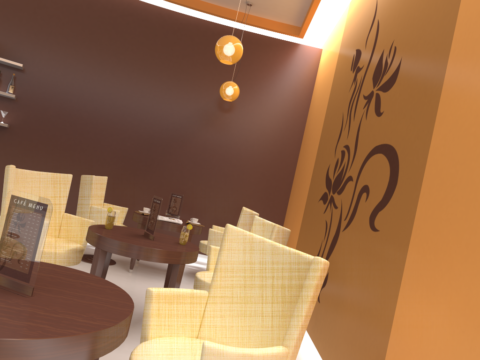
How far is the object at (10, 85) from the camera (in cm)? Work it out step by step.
Edges: (14, 73), (9, 93)
Real size ≈ 29.0 cm
Apparent size = √((14 - 9)² + (93 - 73)²) = 21 px
Focal length ≈ 420 px
Distance = focal length · real size / apparent size = 420 · 29.0 / 21 = 580.0 cm
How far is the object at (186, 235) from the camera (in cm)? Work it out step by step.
Edges: (188, 223), (181, 244)
Real size ≈ 17.9 cm
Apparent size = √((188 - 181)² + (244 - 223)²) = 22 px
Distance = focal length · real size / apparent size = 420 · 17.9 / 22 = 341.7 cm
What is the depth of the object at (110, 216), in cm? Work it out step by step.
Edges: (111, 207), (108, 229)
Real size ≈ 17.4 cm
Apparent size = √((111 - 108)² + (229 - 207)²) = 22 px
Distance = focal length · real size / apparent size = 420 · 17.4 / 22 = 332.2 cm
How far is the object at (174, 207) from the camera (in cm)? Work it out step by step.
Edges: (176, 194), (171, 217)
Real size ≈ 29.9 cm
Apparent size = √((176 - 171)² + (217 - 194)²) = 24 px
Distance = focal length · real size / apparent size = 420 · 29.9 / 24 = 523.2 cm
